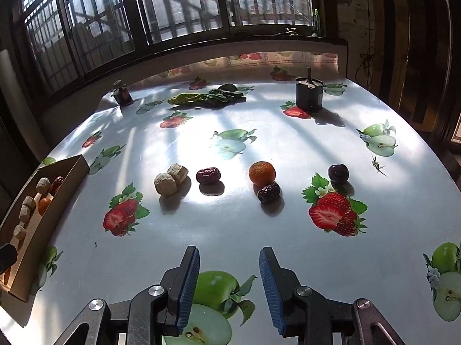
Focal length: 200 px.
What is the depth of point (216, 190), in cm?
25.6
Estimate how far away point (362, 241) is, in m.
0.175
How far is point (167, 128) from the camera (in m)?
0.403
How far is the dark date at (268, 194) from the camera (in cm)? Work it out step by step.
Physical size ~ 2.7 cm
Endpoints: (259, 200), (280, 188)
Size in the image = sqrt((280 - 259)**2 + (200 - 188)**2) = 24 px
Distance from the camera = focal length * physical size / size in the image = 200 * 2.7 / 24 = 22.5 cm
